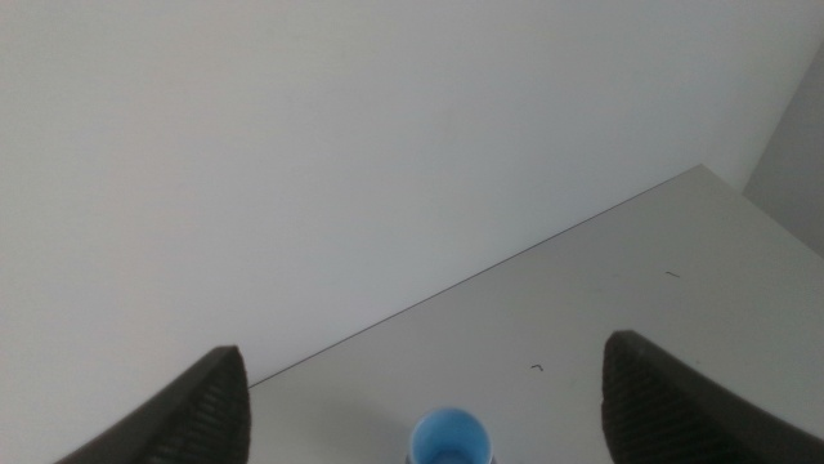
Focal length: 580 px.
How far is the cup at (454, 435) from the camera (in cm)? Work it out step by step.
Real size ≈ 6.6 cm
Edge pixels: (411, 435), (487, 435)
Apparent size = 487 − 411 = 76 px
Distance from the camera = focal length × real size ÷ apparent size = 580 × 6.6 ÷ 76 = 50.4 cm
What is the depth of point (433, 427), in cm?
51.8
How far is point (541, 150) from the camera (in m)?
0.60
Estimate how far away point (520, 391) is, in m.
0.62
